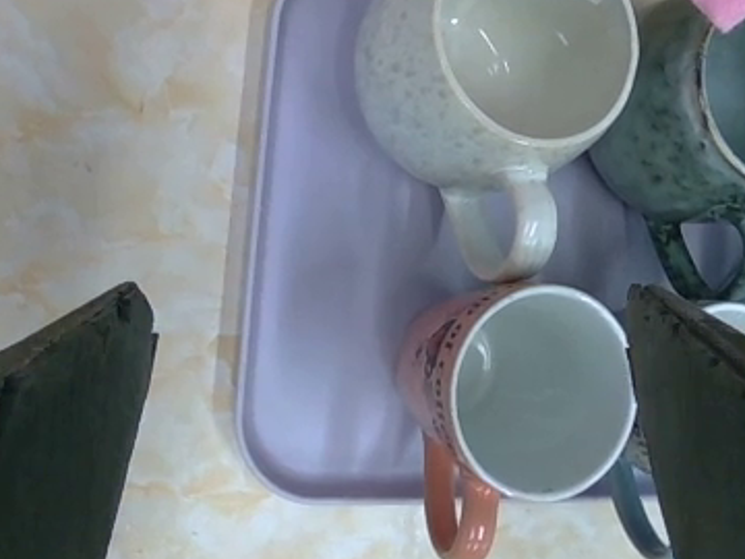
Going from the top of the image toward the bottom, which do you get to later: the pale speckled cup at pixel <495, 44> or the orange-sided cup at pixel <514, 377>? The orange-sided cup.
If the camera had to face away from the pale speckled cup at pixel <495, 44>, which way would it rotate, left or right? Left.
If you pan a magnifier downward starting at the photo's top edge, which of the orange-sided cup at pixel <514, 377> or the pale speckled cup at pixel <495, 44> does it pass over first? The pale speckled cup.
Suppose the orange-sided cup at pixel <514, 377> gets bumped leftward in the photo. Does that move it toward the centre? Yes.
